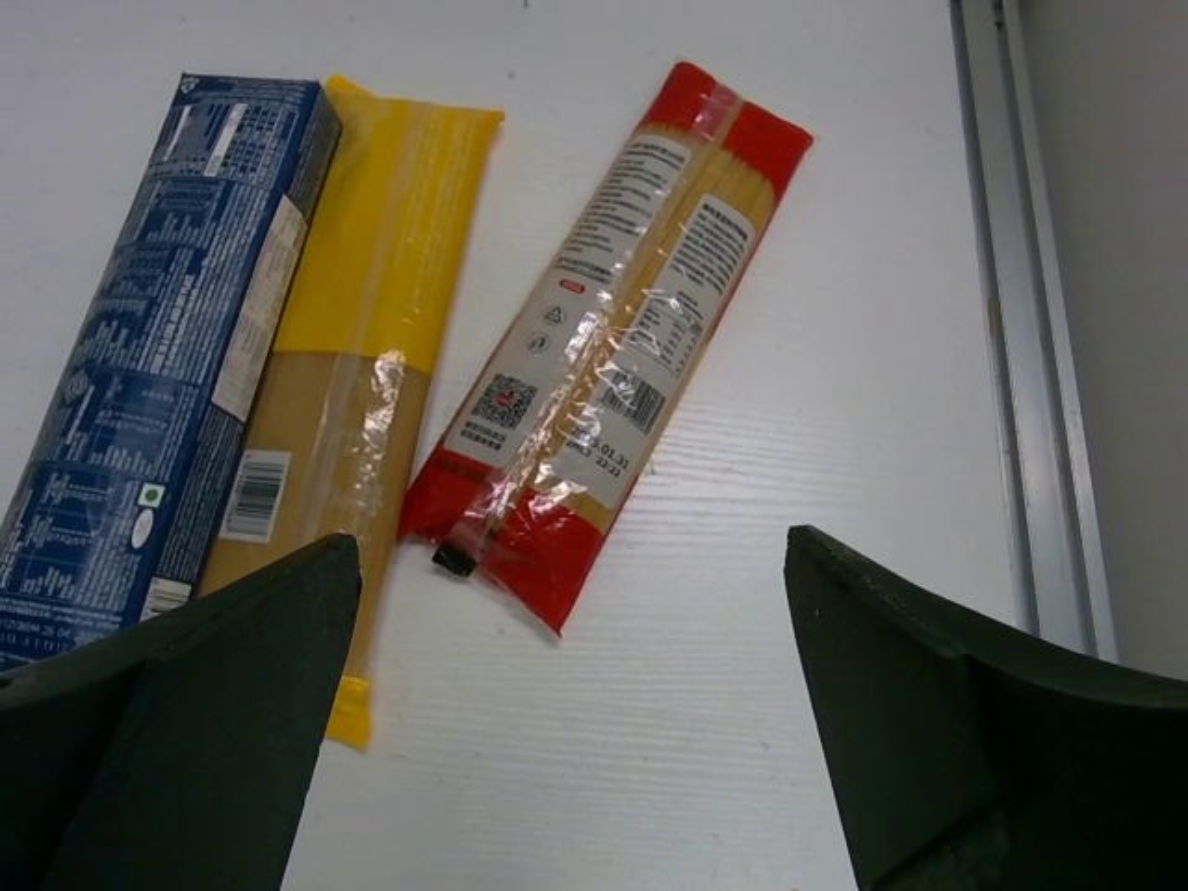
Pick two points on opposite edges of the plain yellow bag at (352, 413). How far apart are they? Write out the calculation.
Actual span ≈ 7.0 cm
Endpoints: (259, 393), (420, 428)
Span in pixels = √((420 - 259)² + (428 - 393)²) = 165 px
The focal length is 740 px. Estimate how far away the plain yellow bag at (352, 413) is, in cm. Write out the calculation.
Distance = focal length × actual span / span in pixels = 740 × 7.0 / 165 = 31.4 cm
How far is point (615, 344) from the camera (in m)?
0.327
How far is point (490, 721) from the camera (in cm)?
30.3
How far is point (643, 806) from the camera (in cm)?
30.1
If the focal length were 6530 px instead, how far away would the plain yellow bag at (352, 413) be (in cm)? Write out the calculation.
Distance = focal length × actual span / span in pixels = 6530 × 7.0 / 165 = 277.0 cm
